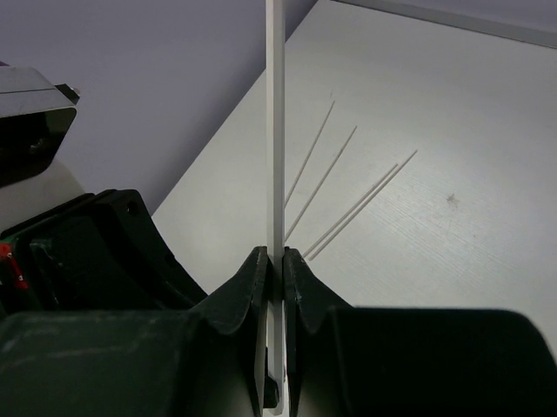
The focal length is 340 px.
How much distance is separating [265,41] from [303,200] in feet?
1.313

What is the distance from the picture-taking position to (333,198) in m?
0.555

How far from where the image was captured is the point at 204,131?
777 mm

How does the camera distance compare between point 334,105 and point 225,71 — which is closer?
point 334,105

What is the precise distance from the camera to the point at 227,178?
682mm

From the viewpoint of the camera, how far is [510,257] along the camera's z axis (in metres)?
0.413

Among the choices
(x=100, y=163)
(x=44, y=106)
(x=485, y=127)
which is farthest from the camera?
(x=100, y=163)

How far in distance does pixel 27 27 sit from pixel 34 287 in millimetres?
538

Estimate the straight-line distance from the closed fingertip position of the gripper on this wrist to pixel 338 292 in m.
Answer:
0.375

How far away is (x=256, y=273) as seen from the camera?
11.0 cm

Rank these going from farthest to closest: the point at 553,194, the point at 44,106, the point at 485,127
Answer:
1. the point at 485,127
2. the point at 553,194
3. the point at 44,106

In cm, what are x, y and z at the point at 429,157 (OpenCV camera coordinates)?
(22.7, -7.3, 50.4)

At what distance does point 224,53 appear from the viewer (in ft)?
2.325

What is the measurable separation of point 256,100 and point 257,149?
0.410ft

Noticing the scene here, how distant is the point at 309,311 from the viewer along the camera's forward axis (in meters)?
0.078

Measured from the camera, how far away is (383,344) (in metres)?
0.032

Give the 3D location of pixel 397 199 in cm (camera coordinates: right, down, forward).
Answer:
(18.0, -1.1, 50.5)

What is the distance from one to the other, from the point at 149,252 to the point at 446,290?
0.396m

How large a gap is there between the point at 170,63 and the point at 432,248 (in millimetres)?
560

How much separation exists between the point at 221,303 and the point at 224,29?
2.336 feet

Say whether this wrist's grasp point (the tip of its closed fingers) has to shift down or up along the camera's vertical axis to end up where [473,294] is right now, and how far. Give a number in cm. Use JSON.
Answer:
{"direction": "down", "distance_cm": 8.6}

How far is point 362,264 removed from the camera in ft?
1.628

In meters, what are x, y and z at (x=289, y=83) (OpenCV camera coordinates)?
(0.028, -0.250, 0.694)

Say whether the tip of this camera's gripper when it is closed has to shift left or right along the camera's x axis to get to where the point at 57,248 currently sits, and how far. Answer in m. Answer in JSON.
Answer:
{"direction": "left", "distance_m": 0.081}

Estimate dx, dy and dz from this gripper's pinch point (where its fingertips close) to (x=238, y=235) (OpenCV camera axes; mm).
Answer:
(-67, 31, 471)

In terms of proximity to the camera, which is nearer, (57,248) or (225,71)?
(57,248)

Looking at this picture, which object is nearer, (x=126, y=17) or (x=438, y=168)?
(x=438, y=168)
